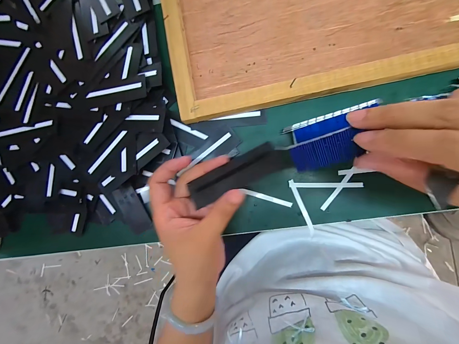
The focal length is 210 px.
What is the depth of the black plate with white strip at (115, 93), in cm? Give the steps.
Edge pixels: (83, 100), (146, 85)
True size: about 7.5 cm
Size in the image = sqrt((146 - 83)^2 + (100 - 85)^2) = 65 px
Depth = focal length * true size / size in the image = 210 * 7.5 / 65 = 24.2 cm
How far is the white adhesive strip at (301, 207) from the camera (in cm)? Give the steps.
Edge pixels: (289, 180), (313, 233)
True size: about 6.6 cm
Size in the image = sqrt((313 - 289)^2 + (233 - 180)^2) = 58 px
Depth = focal length * true size / size in the image = 210 * 6.6 / 58 = 23.9 cm
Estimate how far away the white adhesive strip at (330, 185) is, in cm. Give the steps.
Edge pixels: (288, 185), (363, 185)
True size: about 8.3 cm
Size in the image = 363 - 288 = 75 px
Depth = focal length * true size / size in the image = 210 * 8.3 / 75 = 23.2 cm
